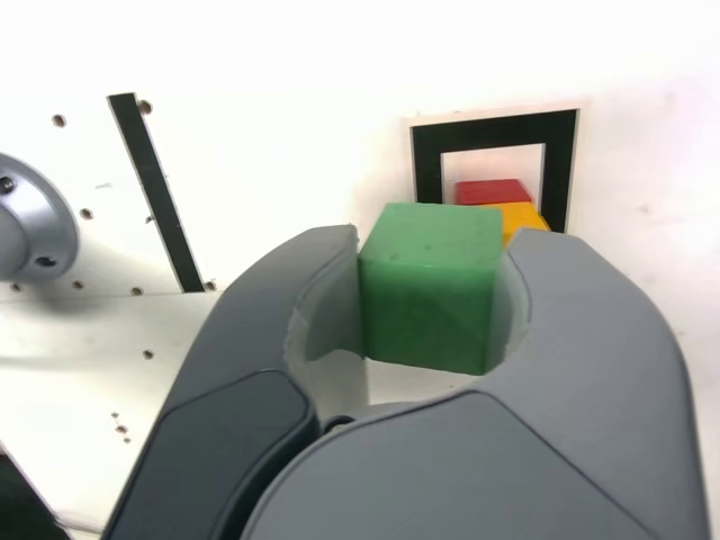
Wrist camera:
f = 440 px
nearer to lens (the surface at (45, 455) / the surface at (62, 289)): The surface at (62, 289).
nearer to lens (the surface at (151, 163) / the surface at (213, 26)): The surface at (213, 26).
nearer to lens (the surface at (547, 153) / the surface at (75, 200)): The surface at (547, 153).
